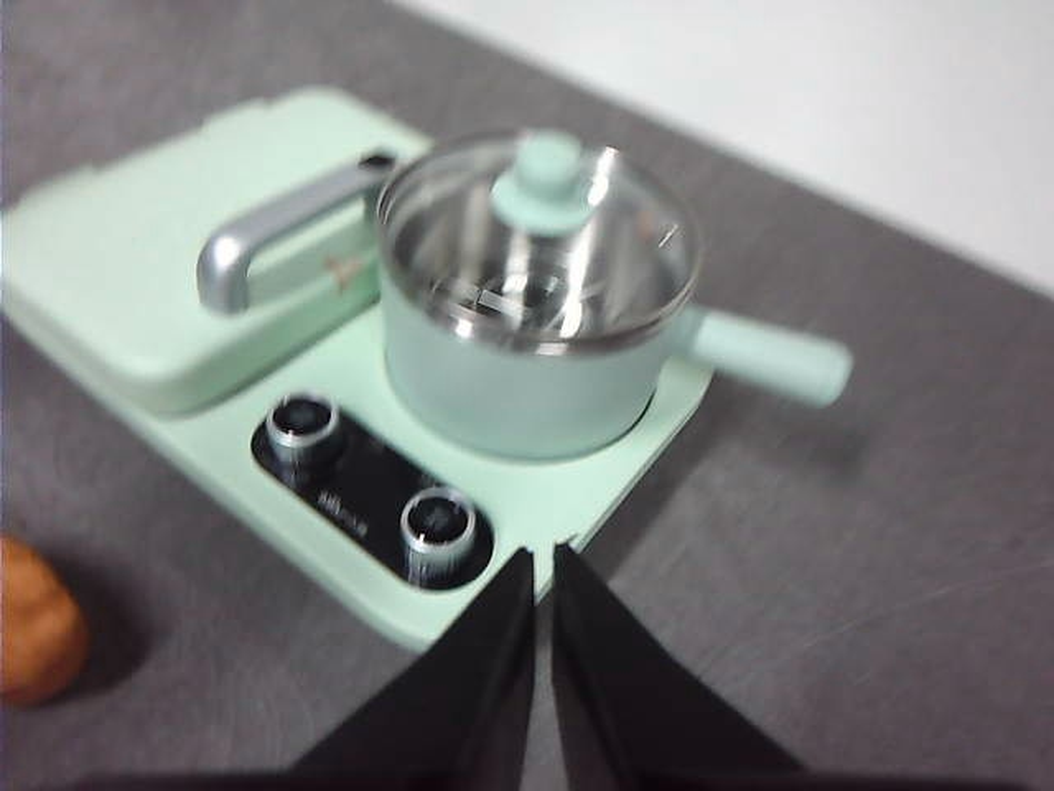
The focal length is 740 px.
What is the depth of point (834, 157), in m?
0.68
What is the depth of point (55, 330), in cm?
37.1
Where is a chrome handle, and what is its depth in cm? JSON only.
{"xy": [224, 259], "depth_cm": 35.4}
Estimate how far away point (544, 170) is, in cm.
32.6
